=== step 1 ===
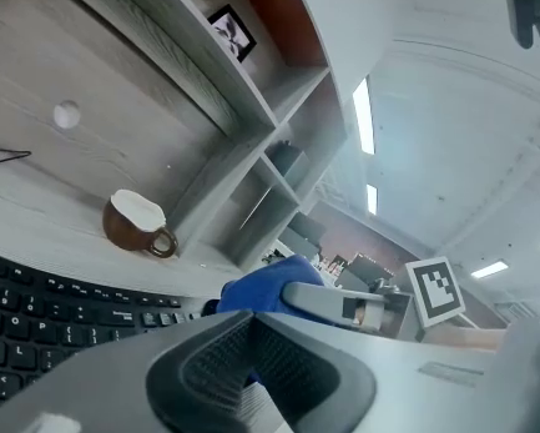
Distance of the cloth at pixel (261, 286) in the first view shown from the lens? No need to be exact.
I'd estimate 0.19 metres.
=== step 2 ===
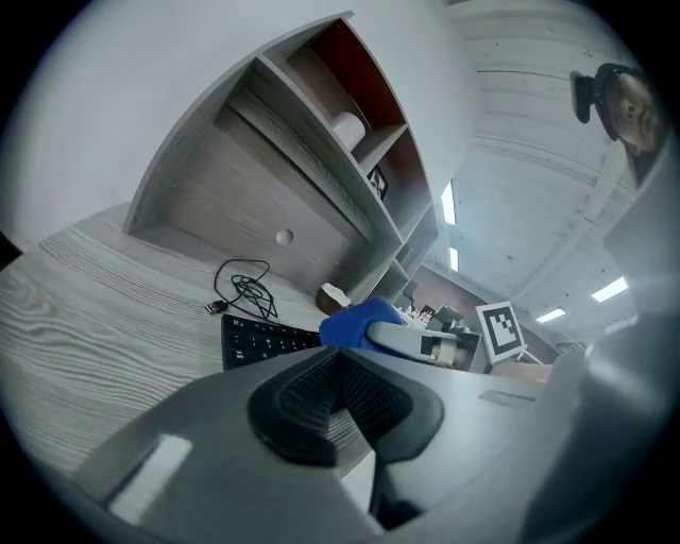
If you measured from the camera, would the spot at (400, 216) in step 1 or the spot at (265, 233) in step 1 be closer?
It looks like the spot at (265, 233) in step 1 is nearer.
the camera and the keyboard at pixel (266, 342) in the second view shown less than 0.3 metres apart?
yes
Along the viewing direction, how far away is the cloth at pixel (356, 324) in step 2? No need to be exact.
The depth is 0.18 metres.
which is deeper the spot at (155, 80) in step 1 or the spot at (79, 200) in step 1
Probably the spot at (155, 80) in step 1.
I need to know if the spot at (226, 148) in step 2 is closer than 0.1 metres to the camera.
no
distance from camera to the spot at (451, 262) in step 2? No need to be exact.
Maybe 3.68 metres.
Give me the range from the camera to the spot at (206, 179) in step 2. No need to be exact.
Approximately 0.25 metres.
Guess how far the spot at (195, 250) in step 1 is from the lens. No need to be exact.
The depth is 0.44 metres.
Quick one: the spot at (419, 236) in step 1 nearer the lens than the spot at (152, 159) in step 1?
no
